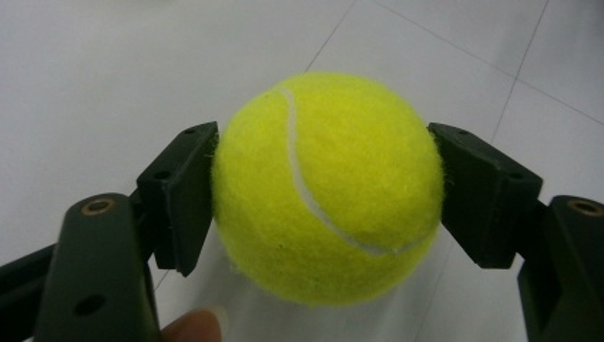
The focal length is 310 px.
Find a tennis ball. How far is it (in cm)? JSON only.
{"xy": [328, 170], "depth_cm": 7.3}
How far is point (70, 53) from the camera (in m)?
0.13
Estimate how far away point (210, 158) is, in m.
0.10
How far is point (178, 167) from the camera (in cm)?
7.9
